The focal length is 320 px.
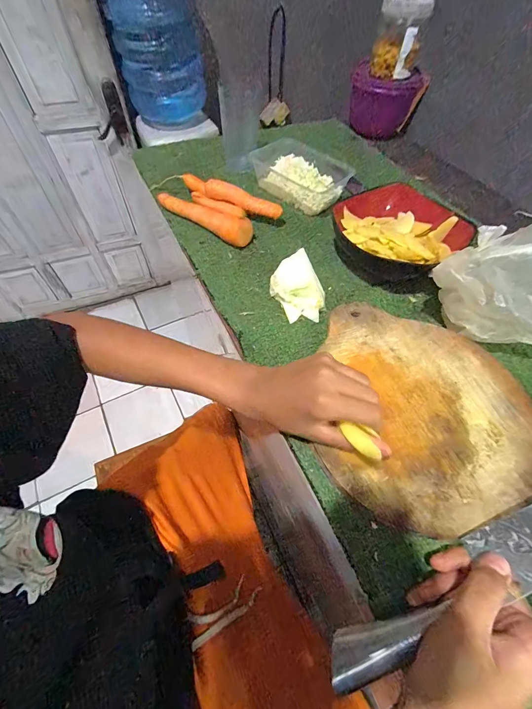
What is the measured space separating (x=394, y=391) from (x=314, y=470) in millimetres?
120

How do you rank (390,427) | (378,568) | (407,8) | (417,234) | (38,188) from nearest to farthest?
(378,568)
(390,427)
(417,234)
(407,8)
(38,188)

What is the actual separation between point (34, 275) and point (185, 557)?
155.4 centimetres

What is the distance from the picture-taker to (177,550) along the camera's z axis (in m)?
0.432

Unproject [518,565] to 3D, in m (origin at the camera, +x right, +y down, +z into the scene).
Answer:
(0.178, 0.149, 0.224)

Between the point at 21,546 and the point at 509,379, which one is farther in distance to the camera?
the point at 509,379

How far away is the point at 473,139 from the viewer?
0.640 metres

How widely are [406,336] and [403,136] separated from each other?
0.558 meters

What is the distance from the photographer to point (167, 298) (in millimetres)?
1846

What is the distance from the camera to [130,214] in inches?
56.31

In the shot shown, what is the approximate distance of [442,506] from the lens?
0.905 feet

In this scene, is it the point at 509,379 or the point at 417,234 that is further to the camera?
the point at 417,234

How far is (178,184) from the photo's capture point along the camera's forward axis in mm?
570

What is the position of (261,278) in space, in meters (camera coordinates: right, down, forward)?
(-0.006, -0.110, 0.460)

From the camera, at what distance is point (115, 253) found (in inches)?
60.61

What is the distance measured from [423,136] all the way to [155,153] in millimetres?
565

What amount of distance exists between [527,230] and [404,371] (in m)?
0.171

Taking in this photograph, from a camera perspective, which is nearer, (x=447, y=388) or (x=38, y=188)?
(x=447, y=388)

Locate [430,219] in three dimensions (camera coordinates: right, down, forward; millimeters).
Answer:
(242, -200, 469)

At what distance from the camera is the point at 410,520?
27.0 centimetres

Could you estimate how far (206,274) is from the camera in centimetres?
46.6

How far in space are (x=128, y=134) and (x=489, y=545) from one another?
1478 mm

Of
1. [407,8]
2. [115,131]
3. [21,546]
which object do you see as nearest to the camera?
[21,546]
